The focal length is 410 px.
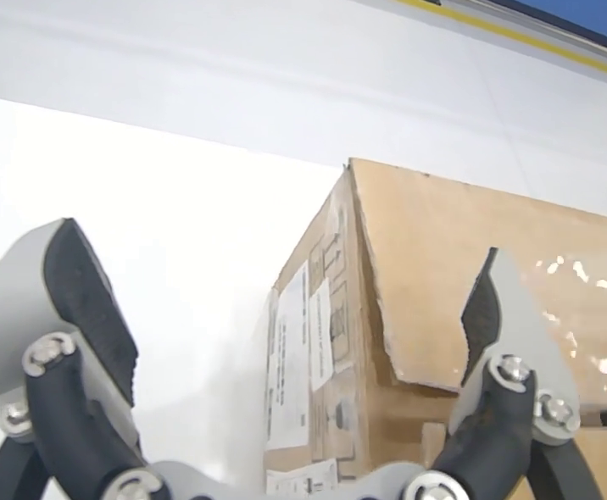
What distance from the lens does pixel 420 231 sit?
184 millimetres

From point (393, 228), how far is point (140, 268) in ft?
0.698

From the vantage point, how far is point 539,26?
94.39 inches

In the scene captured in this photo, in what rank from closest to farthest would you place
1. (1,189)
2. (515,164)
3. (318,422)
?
(318,422) < (1,189) < (515,164)

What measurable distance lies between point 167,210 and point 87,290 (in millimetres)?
253

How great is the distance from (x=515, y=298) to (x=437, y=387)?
58 millimetres

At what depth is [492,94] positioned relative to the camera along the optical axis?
1.825 m

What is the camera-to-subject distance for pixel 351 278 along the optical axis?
0.585 ft

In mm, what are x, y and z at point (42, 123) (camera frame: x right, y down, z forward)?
(-231, -112, 338)

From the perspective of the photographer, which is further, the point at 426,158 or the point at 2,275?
the point at 426,158

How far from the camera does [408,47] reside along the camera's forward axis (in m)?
1.810

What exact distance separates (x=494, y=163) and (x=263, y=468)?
1.579 m

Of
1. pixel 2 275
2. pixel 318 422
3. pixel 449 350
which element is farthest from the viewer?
pixel 318 422

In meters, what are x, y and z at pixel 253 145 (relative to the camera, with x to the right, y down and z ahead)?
(-0.151, -0.323, 1.235)

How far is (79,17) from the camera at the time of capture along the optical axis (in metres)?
1.267

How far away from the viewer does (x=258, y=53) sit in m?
1.463

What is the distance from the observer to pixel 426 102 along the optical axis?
163.5 cm

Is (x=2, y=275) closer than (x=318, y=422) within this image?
Yes

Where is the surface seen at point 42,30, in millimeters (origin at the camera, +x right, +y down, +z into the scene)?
(-830, -700, 1192)

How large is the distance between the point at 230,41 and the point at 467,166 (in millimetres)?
991

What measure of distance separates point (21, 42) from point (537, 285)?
1507 mm

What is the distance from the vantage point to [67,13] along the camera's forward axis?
1261 millimetres

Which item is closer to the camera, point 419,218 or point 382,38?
point 419,218
